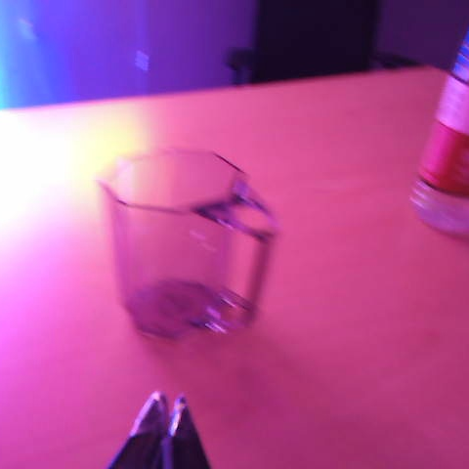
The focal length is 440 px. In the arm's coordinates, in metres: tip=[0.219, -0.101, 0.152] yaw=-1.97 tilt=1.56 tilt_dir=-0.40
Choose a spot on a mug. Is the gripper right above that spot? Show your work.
Mug: pixel (186, 243)
Spot straight below the gripper: below the picture
Gap right in the picture ≈ -0.007 m
Gap up in the picture ≈ 0.142 m
Picture right, in the arm's axes = (cos(yaw), sin(yaw)) = (cos(-1.97), sin(-1.97)) = (-0.389, -0.921)
Picture up, in the arm's axes = (-sin(yaw), cos(yaw)) = (0.921, -0.389)
Move = gap right * picture right + gap up * picture up = -0.007 * (-0.389, -0.921) + 0.142 * (0.921, -0.389) = (0.134, -0.049) m
Goal = tip + move = (0.219, -0.101) + (0.134, -0.049) = (0.353, -0.150) m
Length of the move = sqrt(0.134^2 + (-0.049)^2) = 0.143 m
Lined up (within 0.02 m)? 0.143 >= 0.02, so no
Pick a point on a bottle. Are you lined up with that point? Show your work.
Bottle: pixel (468, 148)
Spot straight below the gripper: below the picture
Gap right in the picture ≈ 0.207 m
Gap up in the picture ≈ 0.277 m
Picture right, in the arm's axes = (cos(yaw), sin(yaw)) = (cos(-1.97), sin(-1.97)) = (-0.389, -0.921)
Picture up, in the arm's axes = (-sin(yaw), cos(yaw)) = (0.921, -0.389)
Move = gap right * picture right + gap up * picture up = 0.207 * (-0.389, -0.921) + 0.277 * (0.921, -0.389) = (0.175, -0.298) m
Goal = tip + move = (0.219, -0.101) + (0.175, -0.298) = (0.394, -0.399) m
Length of the move = sqrt(0.175^2 + (-0.298)^2) = 0.346 m
Lined up (within 0.02 m)? 0.346 >= 0.02, so no
